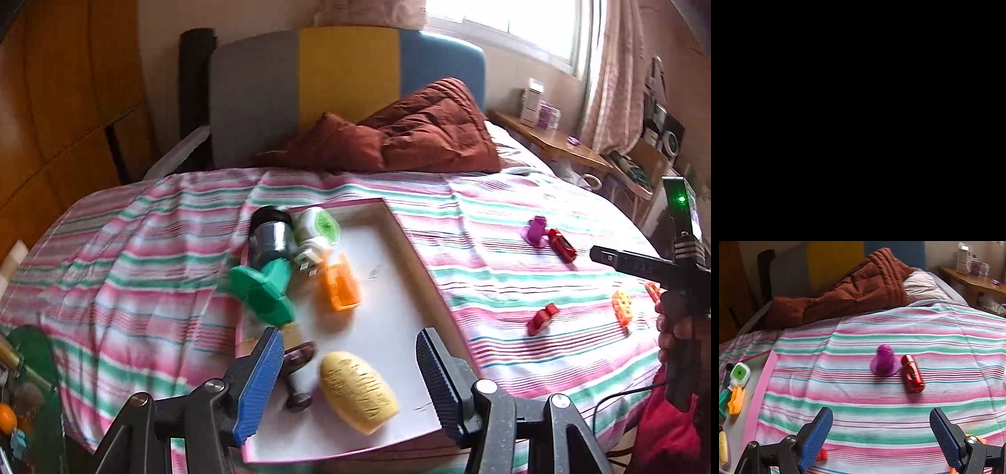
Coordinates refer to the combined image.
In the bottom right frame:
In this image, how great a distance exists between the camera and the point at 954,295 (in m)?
0.51

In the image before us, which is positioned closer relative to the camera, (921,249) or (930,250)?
(921,249)

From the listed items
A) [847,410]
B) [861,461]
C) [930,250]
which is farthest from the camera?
[930,250]

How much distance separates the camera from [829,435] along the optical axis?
0.19m

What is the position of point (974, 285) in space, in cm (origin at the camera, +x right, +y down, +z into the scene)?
(57.1, -39.9, 55.0)

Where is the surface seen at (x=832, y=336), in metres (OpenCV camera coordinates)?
(-0.074, -0.051, 0.355)

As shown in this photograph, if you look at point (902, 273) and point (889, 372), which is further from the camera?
point (902, 273)

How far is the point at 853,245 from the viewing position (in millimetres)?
720

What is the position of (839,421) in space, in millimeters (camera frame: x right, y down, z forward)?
(-36, 95, 206)

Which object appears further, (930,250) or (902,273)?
(930,250)

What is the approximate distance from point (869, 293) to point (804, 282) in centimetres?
70.2

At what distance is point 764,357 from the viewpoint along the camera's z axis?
0.33 m

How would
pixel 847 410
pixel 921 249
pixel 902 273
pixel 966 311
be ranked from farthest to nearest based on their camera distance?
pixel 921 249, pixel 902 273, pixel 966 311, pixel 847 410

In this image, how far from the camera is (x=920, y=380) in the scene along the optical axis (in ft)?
0.70

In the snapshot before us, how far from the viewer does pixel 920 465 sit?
0.14 metres

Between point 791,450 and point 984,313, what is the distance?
0.58m

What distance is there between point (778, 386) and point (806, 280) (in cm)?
86.3

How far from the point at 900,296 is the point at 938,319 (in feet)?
0.50

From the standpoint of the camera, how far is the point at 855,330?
0.37 m

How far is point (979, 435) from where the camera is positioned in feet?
0.46

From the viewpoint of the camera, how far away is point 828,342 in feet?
1.12

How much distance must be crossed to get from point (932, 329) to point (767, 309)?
1126 millimetres

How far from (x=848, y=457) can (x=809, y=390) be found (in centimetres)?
13.6
